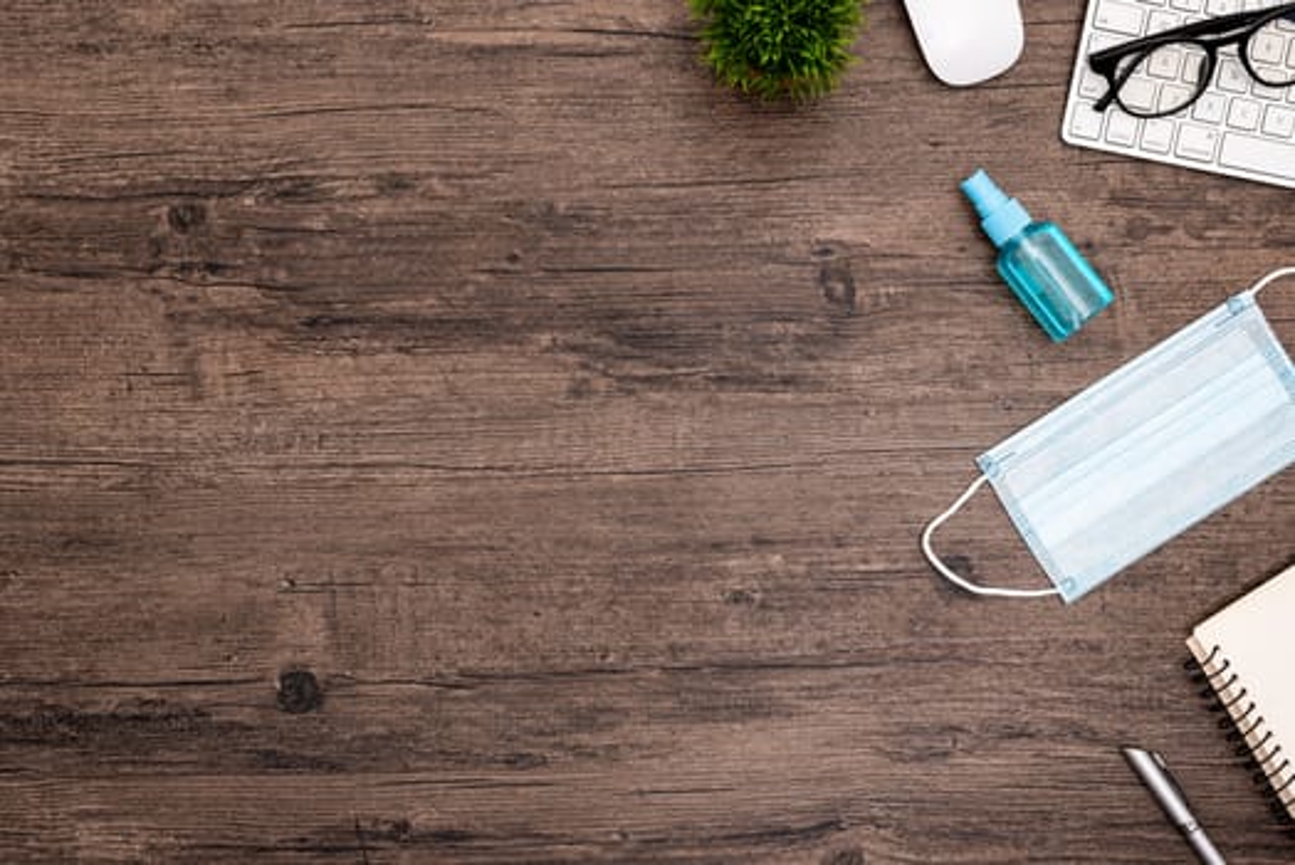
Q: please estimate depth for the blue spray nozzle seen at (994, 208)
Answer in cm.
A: Approximately 108.3 cm.
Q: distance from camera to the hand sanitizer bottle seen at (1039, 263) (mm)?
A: Approximately 1089 mm.
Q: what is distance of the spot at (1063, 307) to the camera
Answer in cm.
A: Approximately 109.1 cm.
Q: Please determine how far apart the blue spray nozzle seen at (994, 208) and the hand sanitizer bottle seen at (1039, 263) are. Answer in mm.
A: Approximately 39 mm.
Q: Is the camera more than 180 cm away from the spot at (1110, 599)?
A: No.
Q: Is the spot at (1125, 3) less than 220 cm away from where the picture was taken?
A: Yes.
